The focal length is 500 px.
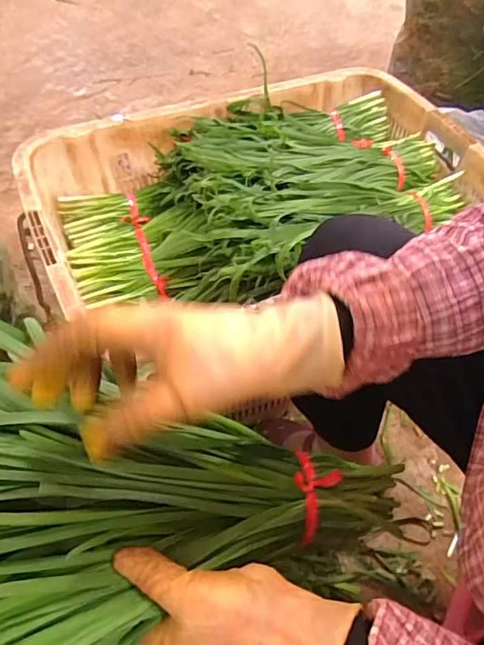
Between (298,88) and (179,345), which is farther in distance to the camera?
(298,88)

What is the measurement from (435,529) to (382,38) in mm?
1670

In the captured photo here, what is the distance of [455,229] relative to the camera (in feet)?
1.23

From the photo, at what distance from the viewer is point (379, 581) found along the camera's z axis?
0.70 m

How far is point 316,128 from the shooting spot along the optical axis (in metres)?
0.89

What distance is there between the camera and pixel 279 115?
2.897ft

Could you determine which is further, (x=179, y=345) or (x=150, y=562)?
(x=150, y=562)

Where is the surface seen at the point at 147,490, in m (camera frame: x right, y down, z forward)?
(-0.066, 0.122, 0.360)

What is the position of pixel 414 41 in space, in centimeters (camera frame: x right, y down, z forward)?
(44.5, -71.2, 127.3)

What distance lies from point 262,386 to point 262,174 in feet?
1.65

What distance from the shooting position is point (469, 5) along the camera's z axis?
43.70 inches

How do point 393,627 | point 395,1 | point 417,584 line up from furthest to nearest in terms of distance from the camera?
point 395,1 → point 417,584 → point 393,627

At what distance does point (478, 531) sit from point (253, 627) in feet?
0.58

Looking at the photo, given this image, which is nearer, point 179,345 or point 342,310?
point 179,345

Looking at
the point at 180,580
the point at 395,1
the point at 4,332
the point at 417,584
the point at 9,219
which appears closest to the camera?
the point at 180,580

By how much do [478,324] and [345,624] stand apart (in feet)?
0.73

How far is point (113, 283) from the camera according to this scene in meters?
0.76

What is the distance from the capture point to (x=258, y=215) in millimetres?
654

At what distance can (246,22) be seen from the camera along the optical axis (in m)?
1.83

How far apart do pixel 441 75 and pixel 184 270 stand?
0.95 metres

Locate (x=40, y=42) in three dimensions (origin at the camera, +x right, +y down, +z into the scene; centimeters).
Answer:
(-63.7, -89.1, 171.6)

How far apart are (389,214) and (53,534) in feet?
1.94

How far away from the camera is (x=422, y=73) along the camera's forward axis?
128.2 centimetres
